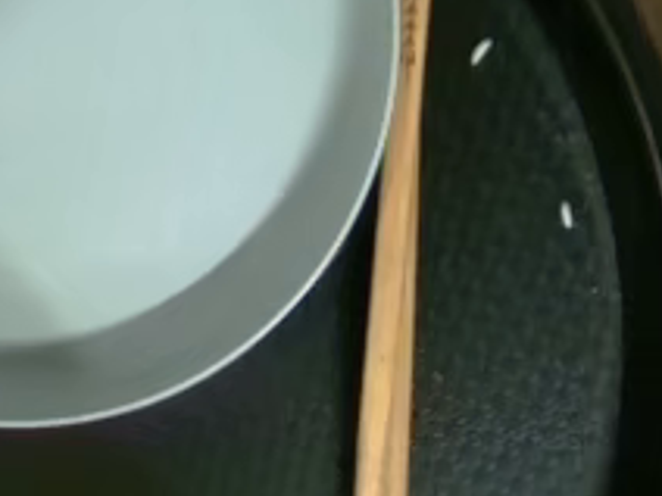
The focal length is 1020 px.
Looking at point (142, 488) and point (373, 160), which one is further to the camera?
point (142, 488)

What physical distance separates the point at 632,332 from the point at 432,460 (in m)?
0.06

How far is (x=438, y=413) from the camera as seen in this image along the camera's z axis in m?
0.25

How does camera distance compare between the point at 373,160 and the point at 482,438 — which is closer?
the point at 373,160

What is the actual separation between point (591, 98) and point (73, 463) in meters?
0.16

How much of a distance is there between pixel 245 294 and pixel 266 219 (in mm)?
20

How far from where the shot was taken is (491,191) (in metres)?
0.25

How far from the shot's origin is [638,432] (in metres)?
0.24

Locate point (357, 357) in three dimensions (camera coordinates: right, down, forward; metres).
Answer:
(0.006, 0.027, 0.253)

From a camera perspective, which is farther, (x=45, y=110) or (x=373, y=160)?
(x=45, y=110)

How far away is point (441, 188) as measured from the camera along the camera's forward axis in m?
0.25

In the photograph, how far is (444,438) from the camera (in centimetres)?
25.3

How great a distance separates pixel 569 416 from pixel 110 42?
14.5 centimetres

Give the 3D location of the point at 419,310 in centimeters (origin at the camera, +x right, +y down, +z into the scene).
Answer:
(2.1, 1.5, 25.1)

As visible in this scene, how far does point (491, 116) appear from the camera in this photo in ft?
0.82

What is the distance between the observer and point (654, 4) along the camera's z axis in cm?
25.2

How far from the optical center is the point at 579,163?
9.76 inches

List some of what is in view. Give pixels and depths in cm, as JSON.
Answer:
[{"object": "plate", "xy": [17, 20], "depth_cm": 25.1}, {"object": "chopsticks", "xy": [398, 210], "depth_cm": 23.5}]
